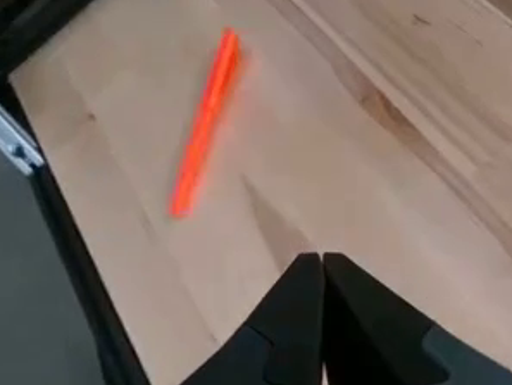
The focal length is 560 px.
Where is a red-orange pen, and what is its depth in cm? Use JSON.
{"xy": [224, 61], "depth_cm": 40.1}
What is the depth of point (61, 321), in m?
1.445
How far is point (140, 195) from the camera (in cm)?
40.4
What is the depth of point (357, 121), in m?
0.361
